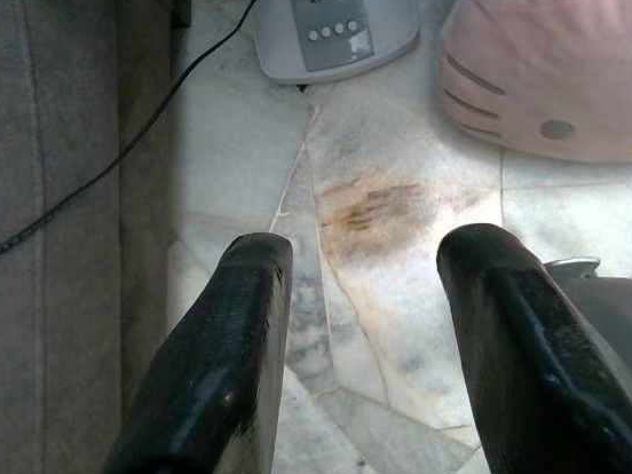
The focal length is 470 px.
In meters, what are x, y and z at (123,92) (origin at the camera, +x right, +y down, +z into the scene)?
(-0.205, -0.154, 0.495)

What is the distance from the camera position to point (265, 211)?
2.194 ft

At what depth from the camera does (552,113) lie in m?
0.441

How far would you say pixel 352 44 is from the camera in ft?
1.939

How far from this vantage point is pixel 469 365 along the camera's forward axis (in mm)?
85

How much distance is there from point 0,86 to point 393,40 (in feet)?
1.440

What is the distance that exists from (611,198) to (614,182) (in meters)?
0.021

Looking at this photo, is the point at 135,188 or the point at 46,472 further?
the point at 135,188

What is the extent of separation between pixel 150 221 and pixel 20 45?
264 millimetres

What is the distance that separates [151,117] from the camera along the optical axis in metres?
0.567

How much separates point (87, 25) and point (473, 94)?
1.254 feet

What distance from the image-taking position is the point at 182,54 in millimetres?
693

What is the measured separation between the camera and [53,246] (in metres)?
0.389

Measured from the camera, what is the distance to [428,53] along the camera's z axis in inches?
24.09

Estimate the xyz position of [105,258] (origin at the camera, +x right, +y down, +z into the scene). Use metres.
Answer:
(-0.206, 0.021, 0.465)

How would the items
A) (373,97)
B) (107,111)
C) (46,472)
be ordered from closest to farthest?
(46,472) → (107,111) → (373,97)

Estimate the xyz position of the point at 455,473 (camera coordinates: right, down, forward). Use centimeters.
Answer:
(18.6, 31.7, 61.9)

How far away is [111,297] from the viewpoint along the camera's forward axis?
18.83 inches

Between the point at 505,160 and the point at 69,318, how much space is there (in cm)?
52.8

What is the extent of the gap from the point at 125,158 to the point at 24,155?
15.5cm

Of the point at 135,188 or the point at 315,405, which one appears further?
the point at 315,405

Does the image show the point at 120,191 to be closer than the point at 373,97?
Yes

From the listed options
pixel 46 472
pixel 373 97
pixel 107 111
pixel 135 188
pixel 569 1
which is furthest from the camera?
pixel 373 97
